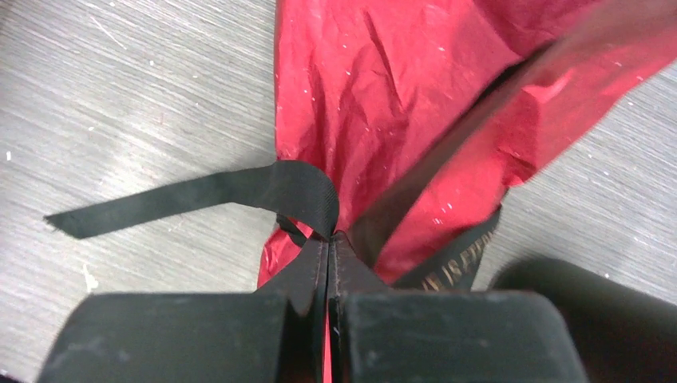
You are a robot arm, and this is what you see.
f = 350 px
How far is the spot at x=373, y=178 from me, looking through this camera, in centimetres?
24.8 centimetres or so.
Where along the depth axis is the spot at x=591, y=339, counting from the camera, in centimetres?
Its depth is about 19.5 centimetres.
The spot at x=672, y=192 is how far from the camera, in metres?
It's 0.304 metres away.
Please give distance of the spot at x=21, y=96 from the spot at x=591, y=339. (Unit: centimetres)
I'd say 44.0 centimetres.
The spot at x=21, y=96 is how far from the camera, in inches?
The camera is 10.9 inches from the spot at x=21, y=96.
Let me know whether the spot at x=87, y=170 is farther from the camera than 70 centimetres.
no
